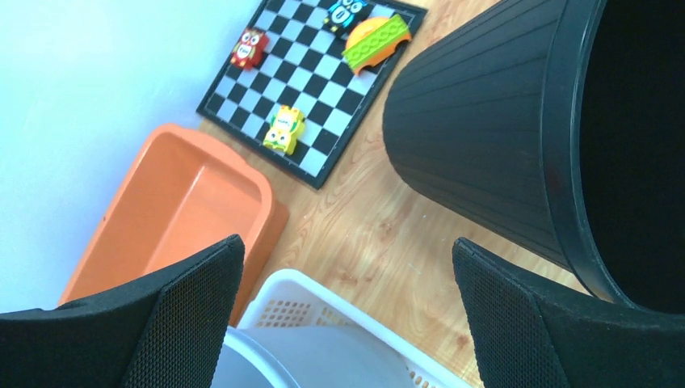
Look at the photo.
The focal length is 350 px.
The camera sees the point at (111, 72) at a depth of 51.4 cm.
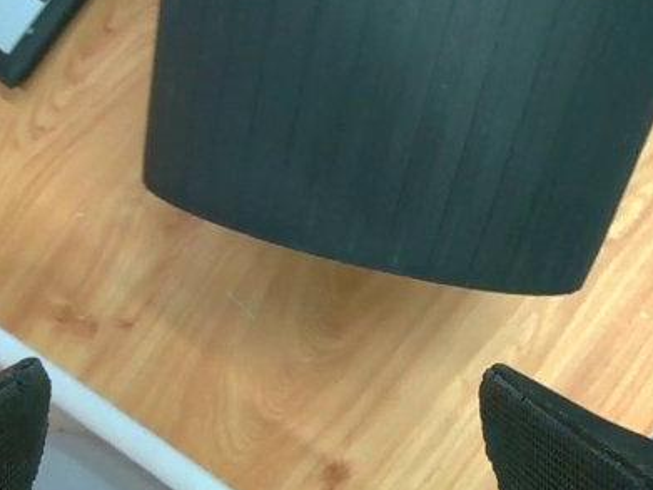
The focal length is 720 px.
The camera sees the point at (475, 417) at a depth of 37.8 cm.
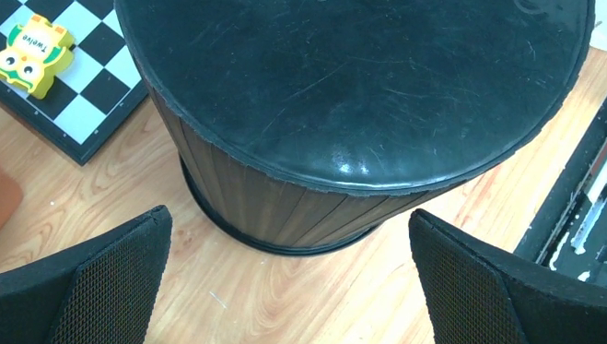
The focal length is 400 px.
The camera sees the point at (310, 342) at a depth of 37.8 cm.
